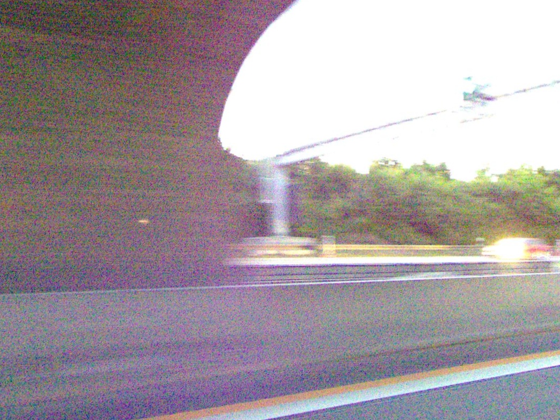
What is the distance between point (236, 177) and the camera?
28.1 ft

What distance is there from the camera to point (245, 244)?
8439 mm

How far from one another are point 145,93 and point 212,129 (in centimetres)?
116

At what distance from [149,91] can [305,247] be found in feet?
85.2

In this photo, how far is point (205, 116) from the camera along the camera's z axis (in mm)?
8216

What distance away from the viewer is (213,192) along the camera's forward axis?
8.30 m

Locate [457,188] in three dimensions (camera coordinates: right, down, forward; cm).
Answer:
(1595, -183, 4780)

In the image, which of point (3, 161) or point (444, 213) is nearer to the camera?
point (3, 161)

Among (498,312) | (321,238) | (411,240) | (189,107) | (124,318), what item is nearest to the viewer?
(124,318)

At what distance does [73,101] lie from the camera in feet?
23.7

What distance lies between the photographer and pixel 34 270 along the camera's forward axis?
6846 millimetres

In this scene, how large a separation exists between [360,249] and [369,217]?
21.4ft

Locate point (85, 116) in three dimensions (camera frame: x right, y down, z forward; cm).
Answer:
(-270, -125, 735)

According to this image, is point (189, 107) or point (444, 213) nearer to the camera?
point (189, 107)

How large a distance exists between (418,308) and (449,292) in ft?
2.01

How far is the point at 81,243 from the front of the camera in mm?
7202

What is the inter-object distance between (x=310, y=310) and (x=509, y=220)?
47349 millimetres

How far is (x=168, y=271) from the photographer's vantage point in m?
7.76

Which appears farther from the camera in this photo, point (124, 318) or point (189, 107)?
point (189, 107)

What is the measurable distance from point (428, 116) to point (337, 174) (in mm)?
21790

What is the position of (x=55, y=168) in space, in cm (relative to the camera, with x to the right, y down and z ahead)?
(-305, -54, 716)

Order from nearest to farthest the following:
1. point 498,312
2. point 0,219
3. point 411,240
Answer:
1. point 0,219
2. point 498,312
3. point 411,240

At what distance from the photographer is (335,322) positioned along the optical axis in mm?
6025
